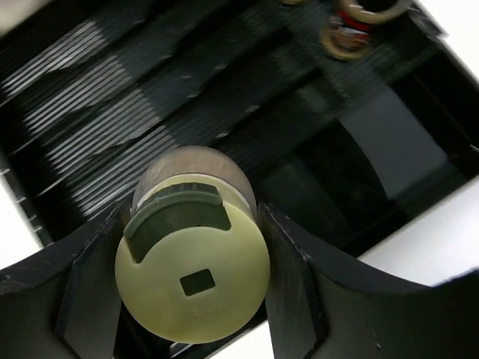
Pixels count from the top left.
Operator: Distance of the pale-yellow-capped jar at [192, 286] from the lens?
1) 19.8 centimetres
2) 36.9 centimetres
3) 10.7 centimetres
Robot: 3
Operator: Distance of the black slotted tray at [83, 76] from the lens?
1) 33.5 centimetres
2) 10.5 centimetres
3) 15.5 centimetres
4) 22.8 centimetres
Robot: 1
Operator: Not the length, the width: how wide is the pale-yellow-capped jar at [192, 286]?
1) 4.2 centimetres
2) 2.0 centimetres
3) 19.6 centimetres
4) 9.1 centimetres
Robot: 1
